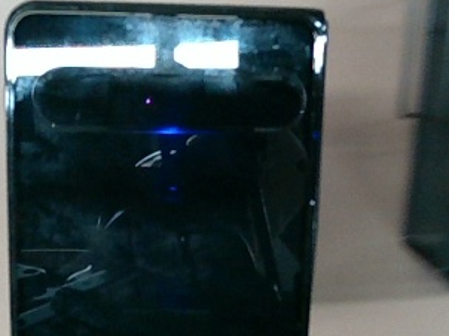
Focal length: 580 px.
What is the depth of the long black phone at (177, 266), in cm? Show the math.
Actual size ≈ 7.2 cm
Opposite edges: (11, 266), (312, 266)
Size in pixels = 312 − 11 = 301 px
Depth = focal length × actual size ÷ size in pixels = 580 × 7.2 ÷ 301 = 13.9 cm
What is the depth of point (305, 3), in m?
0.404
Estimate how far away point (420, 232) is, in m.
0.433
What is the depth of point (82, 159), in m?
0.133
